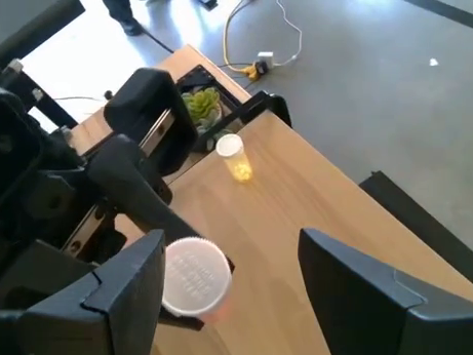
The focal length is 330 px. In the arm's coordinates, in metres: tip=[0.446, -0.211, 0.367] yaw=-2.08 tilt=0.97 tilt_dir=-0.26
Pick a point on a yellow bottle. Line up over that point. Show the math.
Yellow bottle: pixel (232, 158)
Where the gripper would land: (304, 334)
Error right in the image ≈ -0.041 m
Error up in the image ≈ 0.155 m
Image right, in the arm's axes = (cos(yaw), sin(yaw)) = (cos(-2.08), sin(-2.08)) = (-0.487, -0.873)
Image up, in the arm's axes = (-sin(yaw), cos(yaw)) = (0.873, -0.487)
Move = error right × image right + error up × image up = -0.041 × (-0.487, -0.873) + 0.155 × (0.873, -0.487) = (0.155, -0.040) m
New position = tip + move = (0.446, -0.211) + (0.155, -0.040) = (0.601, -0.251) m
Length of the move = √(0.155² + (-0.040)²) = 0.160 m
Already lined up (within 0.02 m)? 0.160 ≥ 0.02, so no
